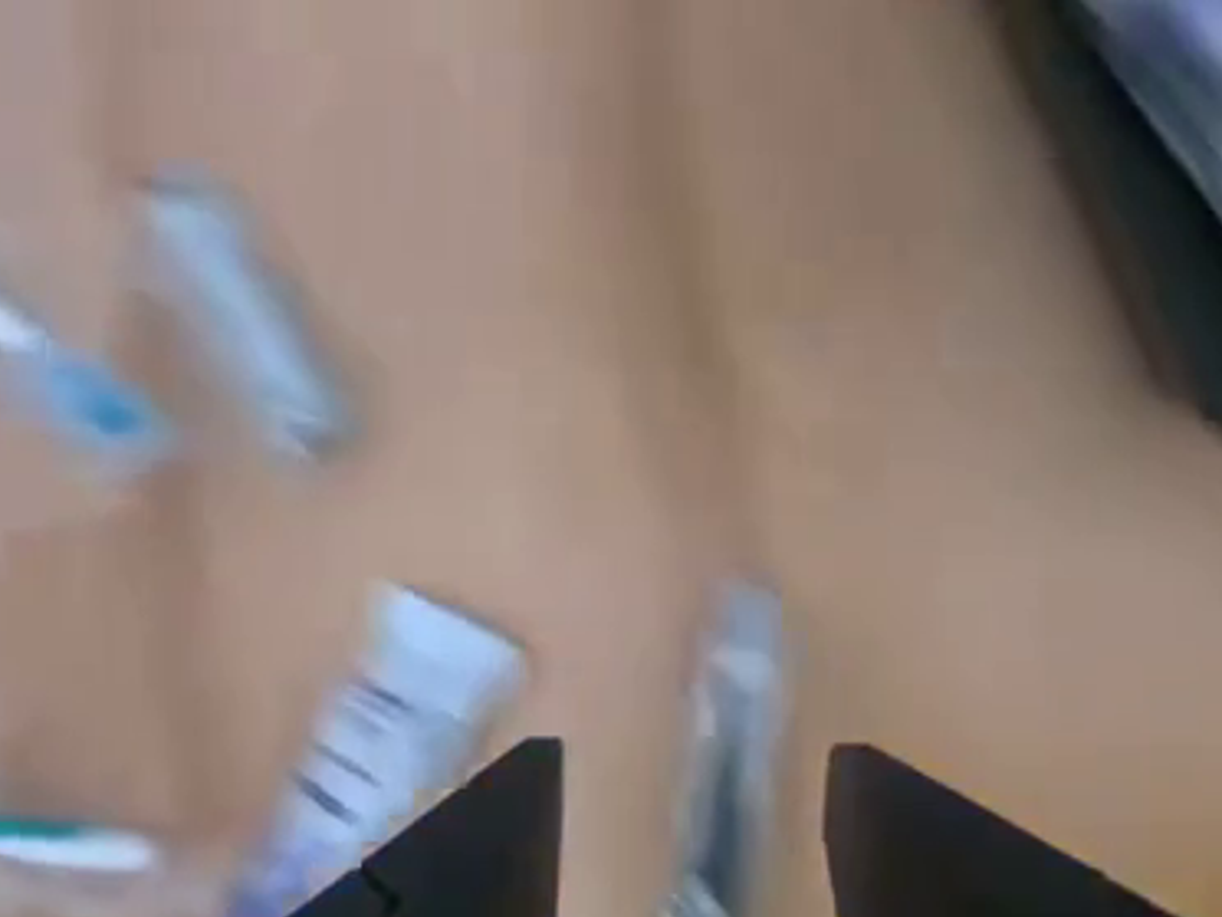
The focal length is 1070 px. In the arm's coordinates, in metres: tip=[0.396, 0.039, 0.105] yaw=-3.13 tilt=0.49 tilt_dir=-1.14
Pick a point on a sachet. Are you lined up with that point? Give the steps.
Sachet: pixel (717, 783)
Spot straight below the gripper: (783, 735)
Offset right in the image ≈ -0.013 m
Offset up in the image ≈ -0.010 m
Image right, in the arm's axes = (cos(yaw), sin(yaw)) = (cos(-3.13), sin(-3.13)) = (-1.000, -0.012)
Image up, in the arm's axes = (-sin(yaw), cos(yaw)) = (0.012, -1.000)
Move = offset right × image right + offset up × image up = -0.013 × (-1.000, -0.012) + (-0.010) × (0.012, -1.000) = (0.013, 0.010) m
Target = tip + move = (0.396, 0.039) + (0.013, 0.010) = (0.409, 0.049) m
Length of the move = √(0.013² + 0.010²) = 0.016 m
Lined up (within 0.02 m)? 0.016 < 0.02, so yes
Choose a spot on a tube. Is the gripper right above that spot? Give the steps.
Tube: pixel (362, 764)
Spot straight below the gripper: (783, 735)
Offset right in the image ≈ -0.084 m
Offset up in the image ≈ -0.007 m
Image right, in the arm's axes = (cos(yaw), sin(yaw)) = (cos(-3.13), sin(-3.13)) = (-1.000, -0.012)
Image up, in the arm's axes = (-sin(yaw), cos(yaw)) = (0.012, -1.000)
Move = offset right × image right + offset up × image up = -0.084 × (-1.000, -0.012) + (-0.007) × (0.012, -1.000) = (0.084, 0.008) m
Target = tip + move = (0.396, 0.039) + (0.084, 0.008) = (0.480, 0.047) m
Length of the move = √(0.084² + 0.008²) = 0.084 m
Lined up (within 0.02 m)? 0.084 ≥ 0.02, so no
